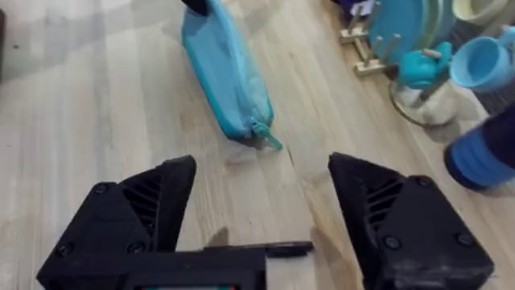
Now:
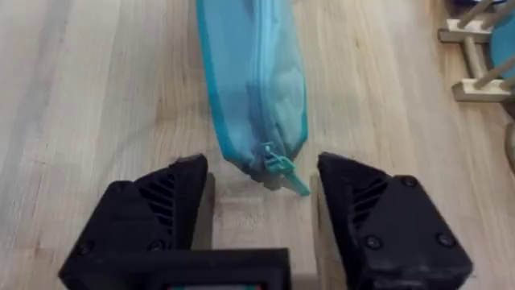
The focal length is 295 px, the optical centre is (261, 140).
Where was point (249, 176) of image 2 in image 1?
[244, 145]
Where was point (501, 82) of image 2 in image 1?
[379, 61]
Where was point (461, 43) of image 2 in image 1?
[353, 43]
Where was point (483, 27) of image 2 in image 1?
[362, 31]
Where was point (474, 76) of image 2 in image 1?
[363, 59]
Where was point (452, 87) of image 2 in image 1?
[352, 69]
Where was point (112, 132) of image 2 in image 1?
[156, 138]
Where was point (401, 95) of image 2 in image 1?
[324, 81]
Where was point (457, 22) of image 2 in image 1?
[346, 31]
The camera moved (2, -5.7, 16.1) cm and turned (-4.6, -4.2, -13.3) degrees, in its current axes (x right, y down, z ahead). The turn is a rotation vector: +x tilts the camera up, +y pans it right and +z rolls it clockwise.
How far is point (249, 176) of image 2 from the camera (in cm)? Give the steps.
Match in image 1: (244, 145)
Lens distortion: small
With the camera's turn undone = (244, 145) rotated by (4.6, 4.2, 13.3) degrees = (267, 120)
Shift in y = 120 - 176 = -56 px
Pixels from centre = 120 - 140 = -20 px
Depth = (focal length * move down - pixels from centre * move ahead) / shift = (295 * (-5.7) - (-20) * 16.1) / (-56) = (-1681.5 - (-322)) / (-56) = -1359.5 / (-56) = 24.3 cm
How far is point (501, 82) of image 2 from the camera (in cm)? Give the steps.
Match in image 1: (379, 61)
Lens distortion: small
With the camera's turn undone = (379, 61) rotated by (4.6, 4.2, 13.3) degrees = (427, 66)
Shift in x = 427 - 501 = -74 px
Pixels from centre = 427 - 261 = 166 px
Depth = (focal length * move right - pixels from centre * move ahead) / shift = (295 * 2 - 166 * 16.1) / (-74) = (590 - 2672.6) / (-74) = -2082.6 / (-74) = 28.1 cm
